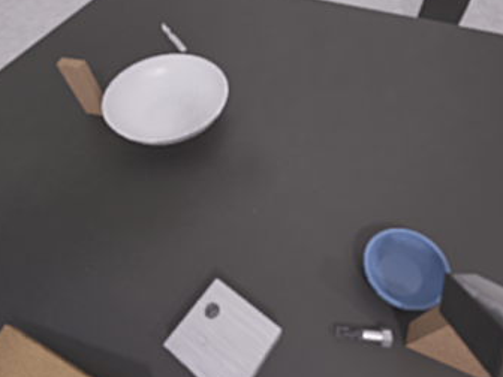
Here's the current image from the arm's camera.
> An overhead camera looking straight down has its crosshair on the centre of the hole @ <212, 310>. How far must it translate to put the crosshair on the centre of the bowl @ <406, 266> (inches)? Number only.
8.4
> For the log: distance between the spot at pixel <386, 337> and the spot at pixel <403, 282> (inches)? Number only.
2.7
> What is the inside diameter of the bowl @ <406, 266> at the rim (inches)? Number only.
3.2
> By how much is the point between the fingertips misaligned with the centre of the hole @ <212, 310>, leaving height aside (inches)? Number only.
3.0
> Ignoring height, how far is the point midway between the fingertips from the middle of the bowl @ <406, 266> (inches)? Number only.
7.7
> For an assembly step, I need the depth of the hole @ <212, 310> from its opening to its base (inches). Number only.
1.1
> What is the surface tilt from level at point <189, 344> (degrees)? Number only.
0
